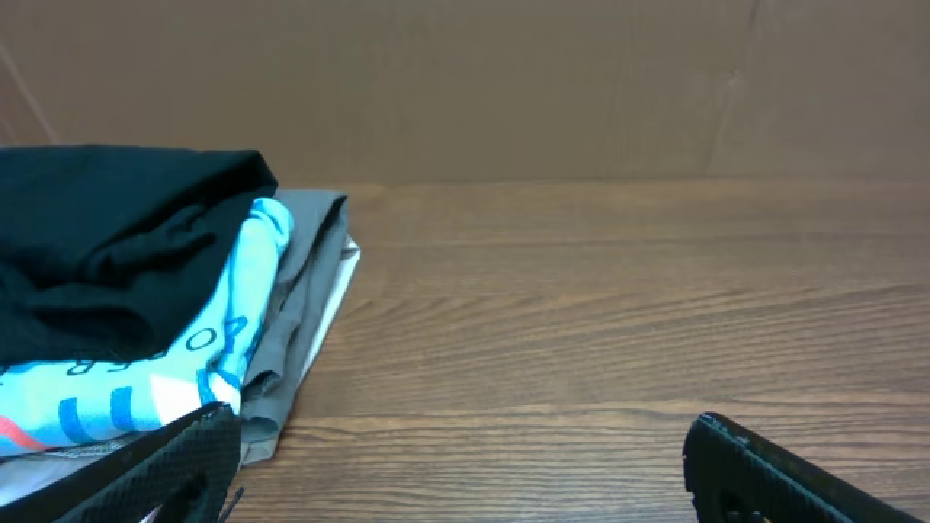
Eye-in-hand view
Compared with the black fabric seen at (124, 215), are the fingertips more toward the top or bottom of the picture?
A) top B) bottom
B) bottom
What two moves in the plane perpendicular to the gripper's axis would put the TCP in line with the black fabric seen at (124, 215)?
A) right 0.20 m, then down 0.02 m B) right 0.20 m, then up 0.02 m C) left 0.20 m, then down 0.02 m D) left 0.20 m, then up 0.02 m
C) left 0.20 m, then down 0.02 m
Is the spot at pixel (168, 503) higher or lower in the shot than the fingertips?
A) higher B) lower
B) lower
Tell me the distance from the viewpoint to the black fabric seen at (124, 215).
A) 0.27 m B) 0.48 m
A) 0.27 m
